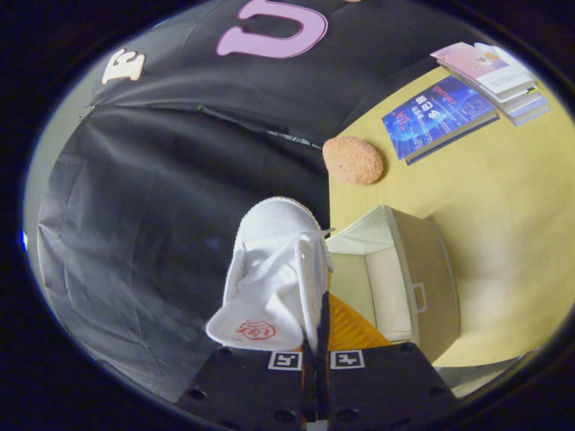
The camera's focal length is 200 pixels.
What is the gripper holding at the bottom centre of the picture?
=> A white shoe
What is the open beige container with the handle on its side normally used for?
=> Storing things
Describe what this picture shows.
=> A gripper holds a white shoe beside an open beige storage box, with books and a rough orange-pink oval object on a yellow surface next to a black covering with letters on it.
Depth order question: does point (367, 85) come after point (286, 126) going away from the camera? True or false?
=> False
For this image, determine the depth of the point at pixel (437, 116). No need to be exact.
=> About 267 mm
